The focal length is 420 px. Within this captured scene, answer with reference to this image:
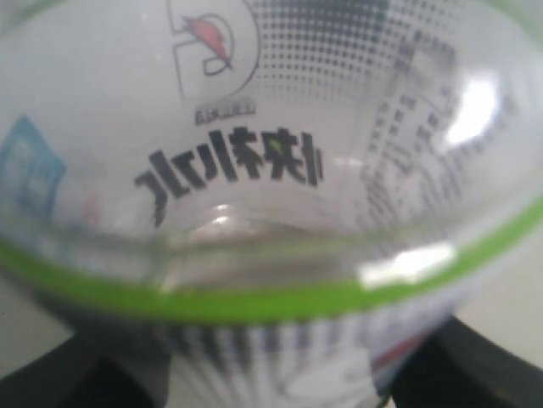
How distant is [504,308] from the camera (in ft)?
0.752

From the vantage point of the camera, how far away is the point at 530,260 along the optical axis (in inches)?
10.16

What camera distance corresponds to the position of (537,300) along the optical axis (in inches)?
9.43

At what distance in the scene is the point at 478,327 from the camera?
0.710 ft

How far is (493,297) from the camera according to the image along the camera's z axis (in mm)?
231

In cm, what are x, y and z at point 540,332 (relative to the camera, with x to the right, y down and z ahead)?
(14.4, 7.7, 22.6)

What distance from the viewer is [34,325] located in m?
0.159

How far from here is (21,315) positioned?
0.160m

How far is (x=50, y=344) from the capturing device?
0.157 m

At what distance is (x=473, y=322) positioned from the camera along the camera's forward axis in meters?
0.217
